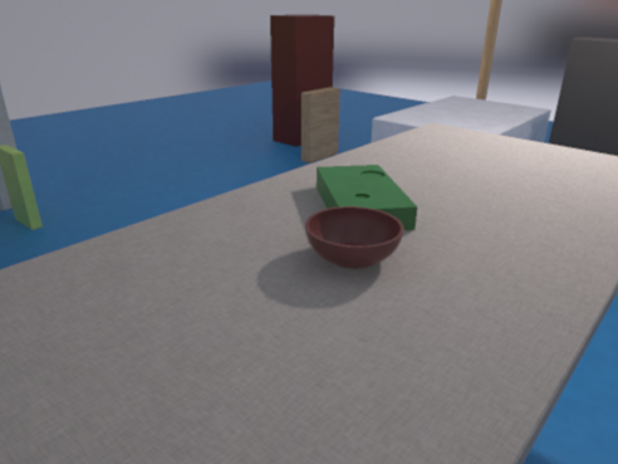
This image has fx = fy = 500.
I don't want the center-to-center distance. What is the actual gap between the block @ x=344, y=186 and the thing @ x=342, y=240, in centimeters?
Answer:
0.6
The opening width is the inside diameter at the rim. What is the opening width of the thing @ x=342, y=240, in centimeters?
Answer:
11.6
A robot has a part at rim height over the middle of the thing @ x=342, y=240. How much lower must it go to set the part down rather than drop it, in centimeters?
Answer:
4.2
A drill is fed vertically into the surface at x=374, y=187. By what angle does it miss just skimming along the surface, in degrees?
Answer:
90
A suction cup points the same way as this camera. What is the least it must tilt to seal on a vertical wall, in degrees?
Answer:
25
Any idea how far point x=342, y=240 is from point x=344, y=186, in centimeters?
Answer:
13.3
